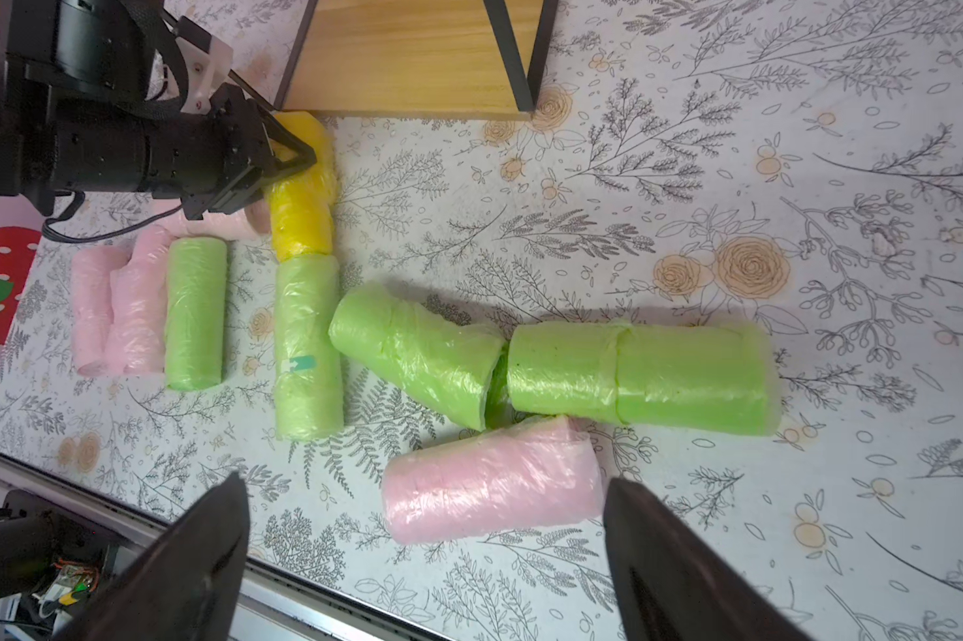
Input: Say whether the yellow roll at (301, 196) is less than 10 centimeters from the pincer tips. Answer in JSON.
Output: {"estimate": false}
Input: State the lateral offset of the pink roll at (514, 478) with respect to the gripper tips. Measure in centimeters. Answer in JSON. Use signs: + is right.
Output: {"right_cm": 5.4}
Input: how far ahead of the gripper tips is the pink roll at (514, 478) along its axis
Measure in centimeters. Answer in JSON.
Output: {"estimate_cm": 11.8}
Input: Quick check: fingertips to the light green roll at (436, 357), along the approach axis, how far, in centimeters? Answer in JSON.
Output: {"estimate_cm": 17.4}
